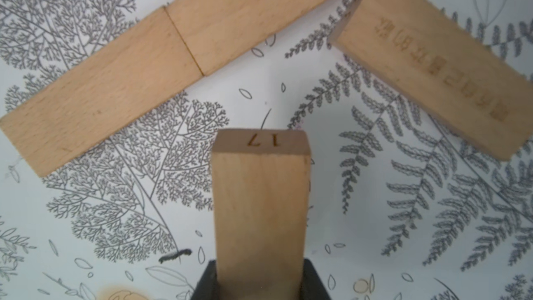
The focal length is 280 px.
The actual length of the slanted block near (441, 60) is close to 77 millimetres.
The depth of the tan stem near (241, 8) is 88 millimetres.
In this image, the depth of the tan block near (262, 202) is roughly 73 millimetres.
